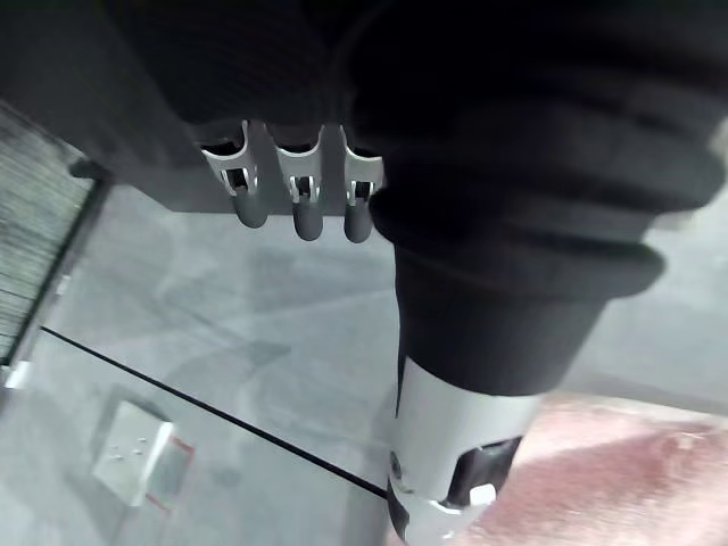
> Looking at this photo, what's the depth of the surface at column 652, row 522, in centimetres? Answer in JSON.
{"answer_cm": 15.2}
> Which one is closer to the lens, the surface at column 501, row 306 or the surface at column 74, row 390, in this image? Answer in JSON.
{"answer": "surface at column 501, row 306"}
> Distance of the surface at column 428, row 278 from the lens, in centimetres? Answer in JSON.
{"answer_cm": 6.3}
> Hey, which is nearer the camera, the surface at column 444, row 377 or the surface at column 506, row 220? Answer in JSON.
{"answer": "surface at column 506, row 220"}
> In this picture, how far from the camera is the surface at column 589, row 304, in centimetres? Answer in JSON.
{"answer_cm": 6.4}
